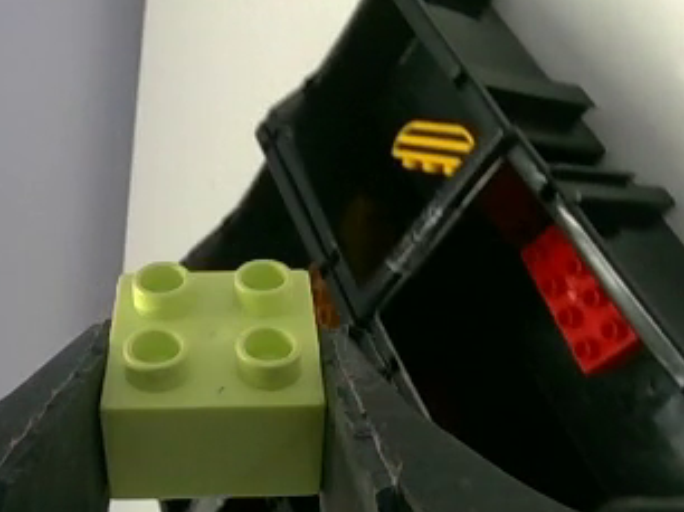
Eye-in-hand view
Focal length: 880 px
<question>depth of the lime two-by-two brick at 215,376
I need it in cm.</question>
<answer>That's 12.8 centimetres.</answer>
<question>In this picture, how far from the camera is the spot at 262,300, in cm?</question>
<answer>Roughly 14.0 centimetres from the viewpoint.</answer>
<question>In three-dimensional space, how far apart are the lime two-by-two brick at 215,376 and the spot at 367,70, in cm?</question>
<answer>Approximately 39.7 centimetres.</answer>
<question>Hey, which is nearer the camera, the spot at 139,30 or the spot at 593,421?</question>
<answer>I'd say the spot at 593,421.</answer>
